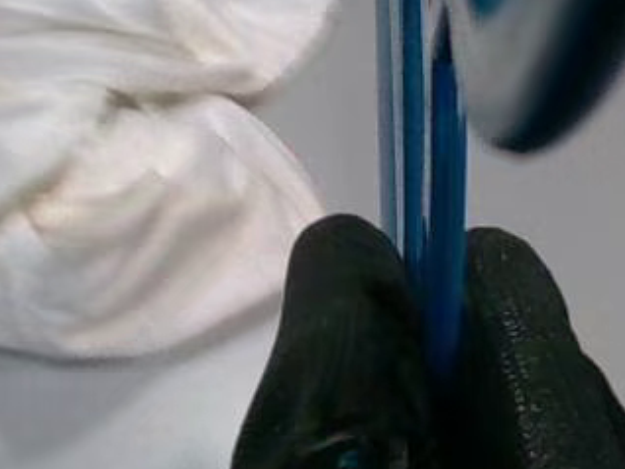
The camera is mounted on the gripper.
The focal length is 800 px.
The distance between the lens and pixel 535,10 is 5 cm.
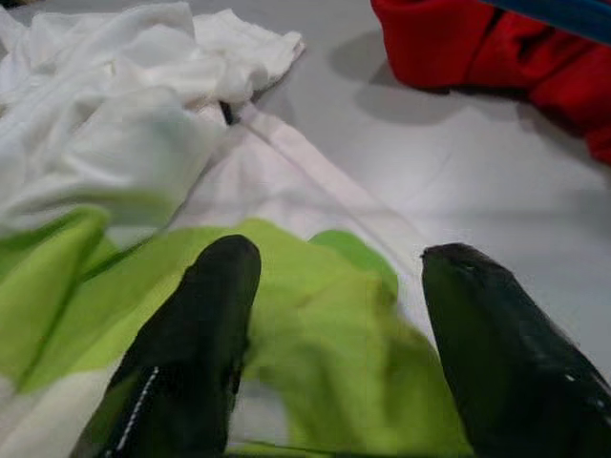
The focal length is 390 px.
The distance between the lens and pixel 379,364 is 9 cm.
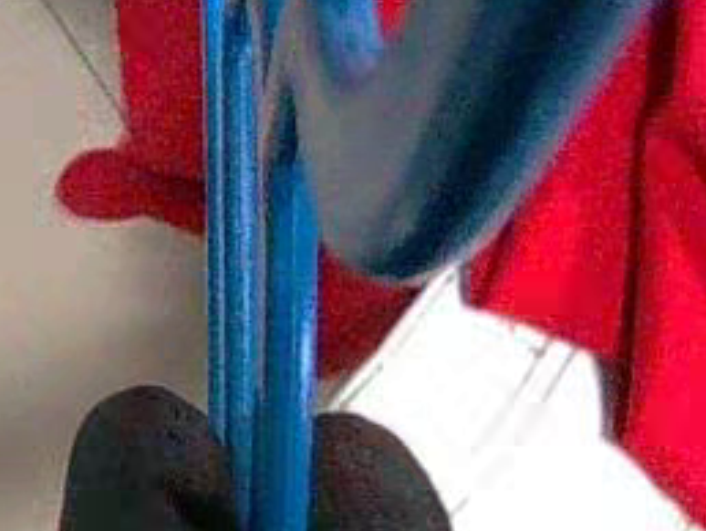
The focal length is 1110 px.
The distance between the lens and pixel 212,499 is 7 cm.
